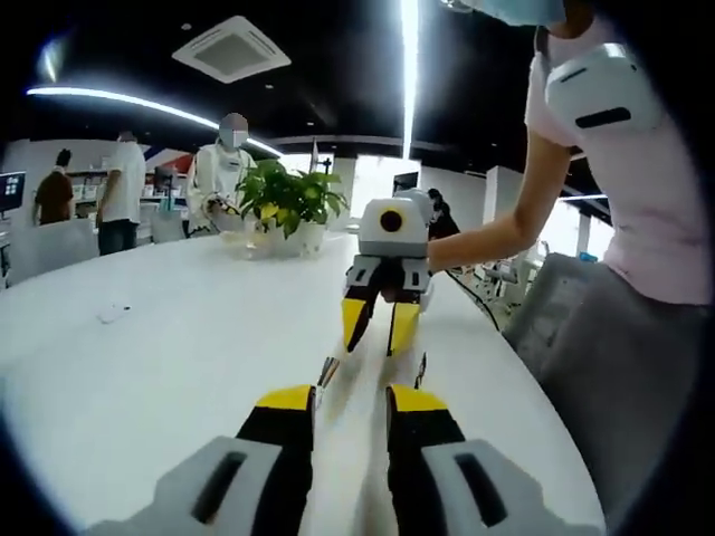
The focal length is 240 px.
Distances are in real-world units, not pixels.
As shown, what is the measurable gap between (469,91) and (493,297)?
10.097 feet

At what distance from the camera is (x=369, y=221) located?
24.7 centimetres

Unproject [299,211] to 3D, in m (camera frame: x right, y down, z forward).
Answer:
(-0.170, -0.198, 0.688)

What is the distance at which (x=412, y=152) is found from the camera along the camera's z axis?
15.814 ft

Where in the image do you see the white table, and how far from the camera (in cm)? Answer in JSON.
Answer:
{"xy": [168, 357], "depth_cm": 18.0}

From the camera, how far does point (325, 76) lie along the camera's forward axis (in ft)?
7.585

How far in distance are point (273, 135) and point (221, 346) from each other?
5.666 m

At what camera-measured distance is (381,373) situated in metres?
0.230

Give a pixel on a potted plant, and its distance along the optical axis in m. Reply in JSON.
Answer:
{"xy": [285, 201], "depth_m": 0.659}

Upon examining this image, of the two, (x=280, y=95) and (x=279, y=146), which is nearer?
(x=280, y=95)

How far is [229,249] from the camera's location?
767mm

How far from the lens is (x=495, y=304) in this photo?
10.224 ft

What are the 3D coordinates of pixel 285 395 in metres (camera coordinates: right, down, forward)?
(-0.032, 0.054, 0.093)

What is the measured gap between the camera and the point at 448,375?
230 millimetres

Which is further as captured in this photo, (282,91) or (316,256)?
(282,91)

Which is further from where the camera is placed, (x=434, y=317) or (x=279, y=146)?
(x=279, y=146)

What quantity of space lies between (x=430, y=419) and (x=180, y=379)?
0.699ft

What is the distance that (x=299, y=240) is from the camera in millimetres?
719

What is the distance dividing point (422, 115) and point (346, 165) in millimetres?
2516
